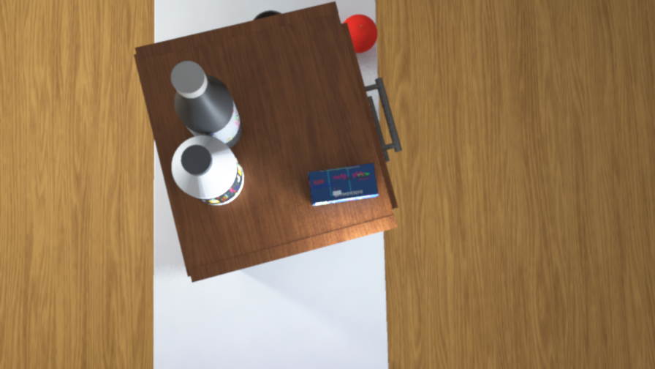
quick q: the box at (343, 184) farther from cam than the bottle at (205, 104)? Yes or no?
Yes.
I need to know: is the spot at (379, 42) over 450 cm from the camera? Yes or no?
No.
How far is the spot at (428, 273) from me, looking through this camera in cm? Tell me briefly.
218.3 cm.
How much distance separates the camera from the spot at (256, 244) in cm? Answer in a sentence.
It's 74.5 cm away.
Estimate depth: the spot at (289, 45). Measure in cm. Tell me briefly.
77.4 cm from the camera.
